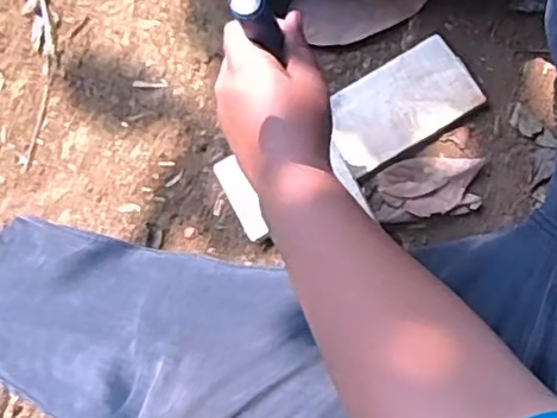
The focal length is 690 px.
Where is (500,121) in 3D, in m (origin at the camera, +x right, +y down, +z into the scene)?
(0.222, -0.087, 0.658)

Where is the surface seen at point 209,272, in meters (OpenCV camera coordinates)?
(-0.060, 0.057, 0.641)

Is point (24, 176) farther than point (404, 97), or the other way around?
point (24, 176)

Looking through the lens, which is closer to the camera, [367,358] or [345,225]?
[367,358]

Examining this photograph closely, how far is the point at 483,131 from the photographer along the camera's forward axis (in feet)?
2.17

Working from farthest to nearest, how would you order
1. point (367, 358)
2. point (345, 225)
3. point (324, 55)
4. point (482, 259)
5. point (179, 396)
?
1. point (324, 55)
2. point (179, 396)
3. point (482, 259)
4. point (345, 225)
5. point (367, 358)

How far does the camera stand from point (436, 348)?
0.991 ft

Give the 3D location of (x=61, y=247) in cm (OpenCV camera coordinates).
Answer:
(-22.3, 3.9, 76.3)

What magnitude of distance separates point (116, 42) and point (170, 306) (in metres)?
0.34

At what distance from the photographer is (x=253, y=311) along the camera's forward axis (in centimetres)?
57.4

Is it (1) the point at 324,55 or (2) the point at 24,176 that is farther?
(2) the point at 24,176

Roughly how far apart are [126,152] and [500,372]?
22.64 inches

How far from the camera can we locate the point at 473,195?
649 millimetres

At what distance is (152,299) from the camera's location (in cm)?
63.7

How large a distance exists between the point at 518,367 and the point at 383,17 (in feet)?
1.58

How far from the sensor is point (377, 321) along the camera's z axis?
0.32 metres

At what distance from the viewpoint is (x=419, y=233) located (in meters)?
0.65

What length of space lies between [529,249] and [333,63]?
1.103ft

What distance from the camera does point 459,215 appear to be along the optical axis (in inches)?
25.49

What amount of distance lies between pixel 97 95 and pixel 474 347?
61.6 cm

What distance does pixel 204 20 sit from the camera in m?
0.76

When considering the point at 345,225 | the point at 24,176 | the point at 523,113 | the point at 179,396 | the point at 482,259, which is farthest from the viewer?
the point at 24,176

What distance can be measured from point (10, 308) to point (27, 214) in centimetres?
15.9
